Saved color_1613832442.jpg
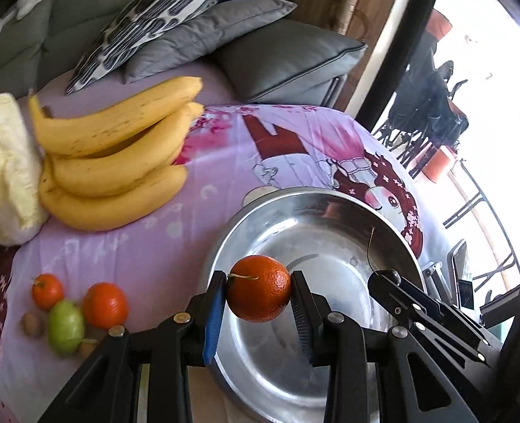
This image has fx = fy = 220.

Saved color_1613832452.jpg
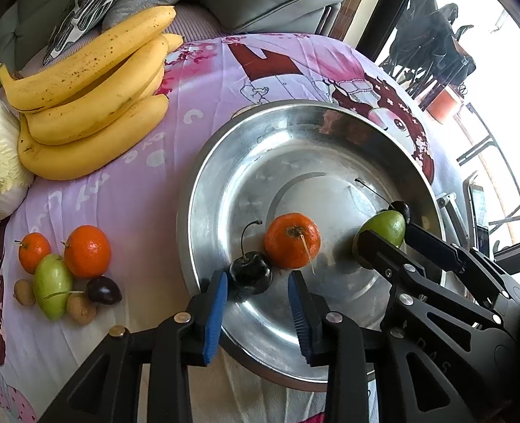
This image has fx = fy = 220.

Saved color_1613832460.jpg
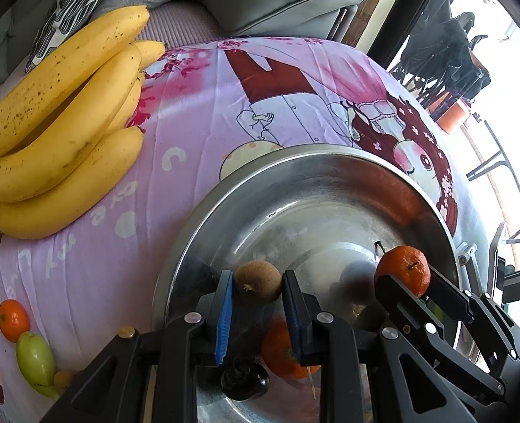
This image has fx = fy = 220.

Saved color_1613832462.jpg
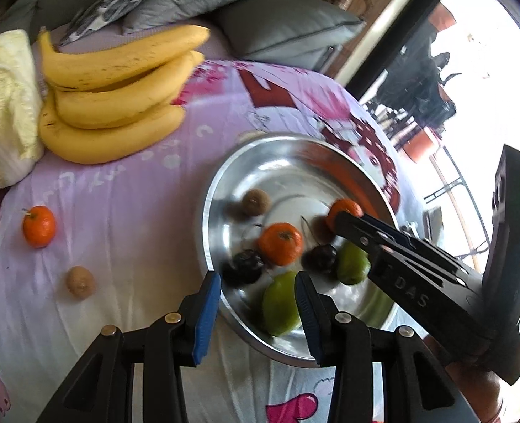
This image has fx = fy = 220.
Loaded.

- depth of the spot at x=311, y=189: 25.0 cm
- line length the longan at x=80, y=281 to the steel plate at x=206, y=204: 12.0 cm
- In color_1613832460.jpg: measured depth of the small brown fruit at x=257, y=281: 10.7 cm
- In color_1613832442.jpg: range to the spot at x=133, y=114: 15.9 cm
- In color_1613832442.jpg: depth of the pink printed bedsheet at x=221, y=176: 25.6 cm
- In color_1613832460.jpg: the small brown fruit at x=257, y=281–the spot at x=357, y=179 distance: 10.6 cm
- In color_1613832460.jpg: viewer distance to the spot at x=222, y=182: 11.7 cm
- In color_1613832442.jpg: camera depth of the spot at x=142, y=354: 5.9 cm
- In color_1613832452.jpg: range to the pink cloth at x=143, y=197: 16.0 cm
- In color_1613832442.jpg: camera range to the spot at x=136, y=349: 6.0 cm
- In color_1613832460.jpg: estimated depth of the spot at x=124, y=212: 13.3 cm
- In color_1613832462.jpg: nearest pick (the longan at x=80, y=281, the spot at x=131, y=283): the longan at x=80, y=281
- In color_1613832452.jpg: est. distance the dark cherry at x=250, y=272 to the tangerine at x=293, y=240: 3.3 cm
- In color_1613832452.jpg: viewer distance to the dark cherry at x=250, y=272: 13.3 cm
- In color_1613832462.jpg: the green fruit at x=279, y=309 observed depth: 15.2 cm
